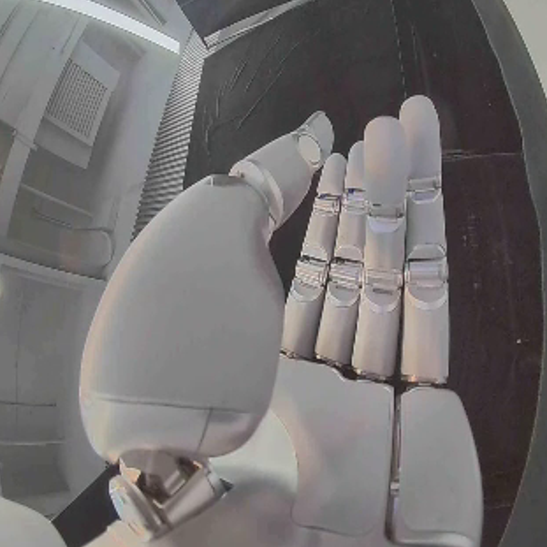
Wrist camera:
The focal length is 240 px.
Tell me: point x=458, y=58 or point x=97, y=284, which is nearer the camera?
point x=458, y=58
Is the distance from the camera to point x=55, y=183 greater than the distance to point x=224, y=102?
yep
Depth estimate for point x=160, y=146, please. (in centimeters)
approximately 132 cm
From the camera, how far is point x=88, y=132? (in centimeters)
approximately 145 cm
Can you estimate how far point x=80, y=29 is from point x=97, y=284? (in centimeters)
approximately 152 cm
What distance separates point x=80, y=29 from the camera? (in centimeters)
approximately 99 cm
